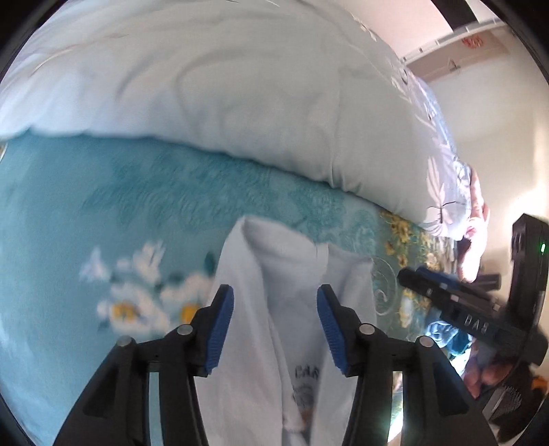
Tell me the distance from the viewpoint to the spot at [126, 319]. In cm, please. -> 14.2
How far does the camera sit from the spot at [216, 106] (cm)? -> 15.1
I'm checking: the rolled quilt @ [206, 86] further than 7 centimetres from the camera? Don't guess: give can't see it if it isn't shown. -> Yes.
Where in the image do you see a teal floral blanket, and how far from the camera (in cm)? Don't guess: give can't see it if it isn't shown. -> [144, 206], 16.5 centimetres
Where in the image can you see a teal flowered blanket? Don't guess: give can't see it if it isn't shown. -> [103, 213]
